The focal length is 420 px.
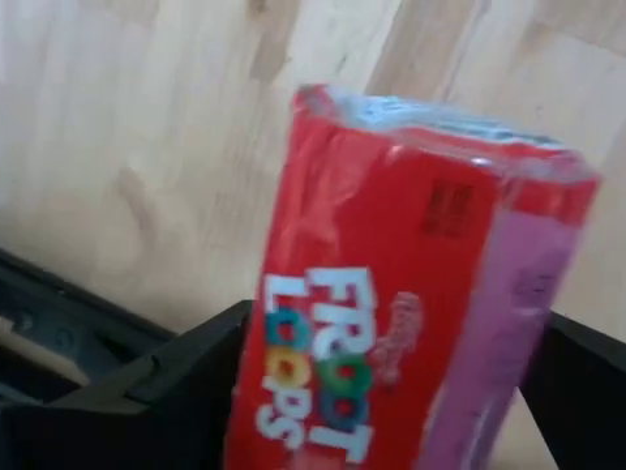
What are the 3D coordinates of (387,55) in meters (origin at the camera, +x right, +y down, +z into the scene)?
(0.029, -0.070, 0.163)

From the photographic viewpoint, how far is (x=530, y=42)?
0.149 m

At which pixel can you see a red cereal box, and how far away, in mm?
(407, 282), 63 mm

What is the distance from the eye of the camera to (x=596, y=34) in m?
0.143

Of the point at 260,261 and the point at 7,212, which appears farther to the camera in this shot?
the point at 7,212

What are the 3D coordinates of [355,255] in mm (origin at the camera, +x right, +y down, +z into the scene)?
(6, 3, 63)

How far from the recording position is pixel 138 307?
22.2cm

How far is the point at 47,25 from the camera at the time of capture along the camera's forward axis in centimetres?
19.9

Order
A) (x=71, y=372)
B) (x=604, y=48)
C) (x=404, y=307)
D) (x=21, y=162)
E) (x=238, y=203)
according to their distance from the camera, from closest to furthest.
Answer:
(x=404, y=307)
(x=604, y=48)
(x=238, y=203)
(x=21, y=162)
(x=71, y=372)

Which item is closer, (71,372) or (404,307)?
(404,307)

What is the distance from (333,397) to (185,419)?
2.4cm

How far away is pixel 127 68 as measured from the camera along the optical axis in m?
0.193

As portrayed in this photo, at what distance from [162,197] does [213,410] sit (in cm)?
14.4

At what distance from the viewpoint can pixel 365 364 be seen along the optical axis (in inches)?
2.62

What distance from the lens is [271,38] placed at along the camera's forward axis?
0.173 m

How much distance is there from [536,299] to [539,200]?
0.017 metres

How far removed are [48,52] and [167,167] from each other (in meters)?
0.076

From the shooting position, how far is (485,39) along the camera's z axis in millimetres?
152
